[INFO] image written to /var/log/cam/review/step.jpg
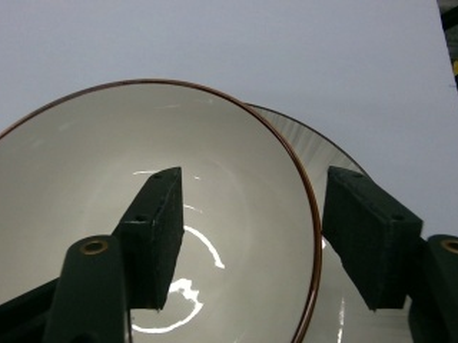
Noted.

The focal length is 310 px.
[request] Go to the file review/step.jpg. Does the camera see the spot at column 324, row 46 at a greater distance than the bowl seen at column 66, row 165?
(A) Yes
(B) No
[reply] (A)
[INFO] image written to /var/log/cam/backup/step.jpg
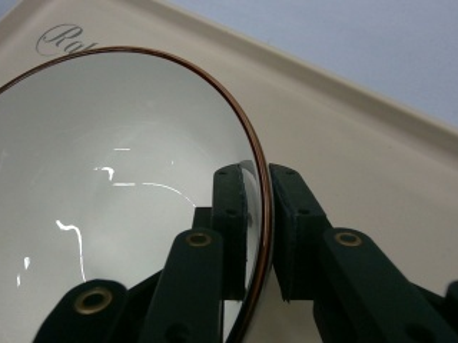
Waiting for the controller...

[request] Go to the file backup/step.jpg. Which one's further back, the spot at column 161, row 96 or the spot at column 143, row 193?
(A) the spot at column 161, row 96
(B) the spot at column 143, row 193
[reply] (B)
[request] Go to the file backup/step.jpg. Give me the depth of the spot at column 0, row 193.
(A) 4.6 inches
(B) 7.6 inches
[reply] (A)
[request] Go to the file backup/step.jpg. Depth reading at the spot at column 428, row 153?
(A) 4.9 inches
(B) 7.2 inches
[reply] (A)
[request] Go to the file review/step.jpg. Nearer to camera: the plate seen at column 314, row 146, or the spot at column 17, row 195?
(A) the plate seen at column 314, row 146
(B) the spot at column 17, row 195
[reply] (B)
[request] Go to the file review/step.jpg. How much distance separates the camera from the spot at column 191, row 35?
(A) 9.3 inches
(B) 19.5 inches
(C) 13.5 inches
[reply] (A)
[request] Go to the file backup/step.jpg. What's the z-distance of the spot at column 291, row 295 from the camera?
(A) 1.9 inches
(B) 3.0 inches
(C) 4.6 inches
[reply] (B)
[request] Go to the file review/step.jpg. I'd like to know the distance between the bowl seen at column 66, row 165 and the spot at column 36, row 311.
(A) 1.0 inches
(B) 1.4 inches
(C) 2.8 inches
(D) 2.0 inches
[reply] (C)
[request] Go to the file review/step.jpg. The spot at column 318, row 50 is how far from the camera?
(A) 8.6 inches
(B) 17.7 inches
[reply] (A)
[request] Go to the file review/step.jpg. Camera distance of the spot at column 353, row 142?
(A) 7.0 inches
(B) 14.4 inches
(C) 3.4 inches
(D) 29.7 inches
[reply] (A)
